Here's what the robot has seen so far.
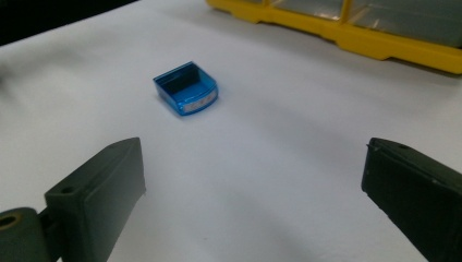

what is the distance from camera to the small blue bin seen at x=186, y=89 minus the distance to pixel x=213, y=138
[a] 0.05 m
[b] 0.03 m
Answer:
a
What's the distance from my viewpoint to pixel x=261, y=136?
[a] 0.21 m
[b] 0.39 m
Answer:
a
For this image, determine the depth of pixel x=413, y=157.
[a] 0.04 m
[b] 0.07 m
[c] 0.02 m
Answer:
b
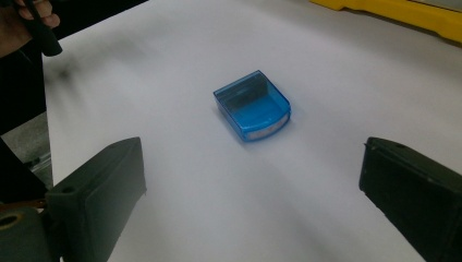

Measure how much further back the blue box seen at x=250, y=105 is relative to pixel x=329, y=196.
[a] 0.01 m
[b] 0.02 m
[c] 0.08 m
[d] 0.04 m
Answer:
d
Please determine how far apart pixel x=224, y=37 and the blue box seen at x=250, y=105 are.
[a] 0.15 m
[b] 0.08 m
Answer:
a
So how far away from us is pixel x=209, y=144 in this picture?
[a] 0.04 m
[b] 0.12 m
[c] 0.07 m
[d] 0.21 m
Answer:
d
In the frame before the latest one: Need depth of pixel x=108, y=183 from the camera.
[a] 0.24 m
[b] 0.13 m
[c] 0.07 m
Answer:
c
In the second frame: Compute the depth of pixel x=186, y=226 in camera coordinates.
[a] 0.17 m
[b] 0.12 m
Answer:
a
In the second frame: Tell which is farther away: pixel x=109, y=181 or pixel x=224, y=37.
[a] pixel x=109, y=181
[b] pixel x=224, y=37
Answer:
b
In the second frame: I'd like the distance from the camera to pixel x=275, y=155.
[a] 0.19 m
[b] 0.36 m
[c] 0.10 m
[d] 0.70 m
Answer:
a
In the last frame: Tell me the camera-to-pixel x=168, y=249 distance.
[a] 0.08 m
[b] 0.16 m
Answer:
b
